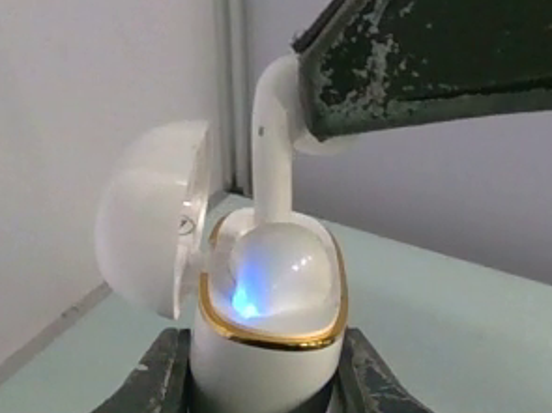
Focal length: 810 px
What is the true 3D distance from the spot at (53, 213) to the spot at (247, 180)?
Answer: approximately 298 millimetres
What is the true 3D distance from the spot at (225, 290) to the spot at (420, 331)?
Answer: approximately 619 millimetres
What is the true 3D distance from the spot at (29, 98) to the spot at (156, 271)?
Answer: approximately 580 millimetres
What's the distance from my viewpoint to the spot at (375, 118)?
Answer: approximately 127 millimetres
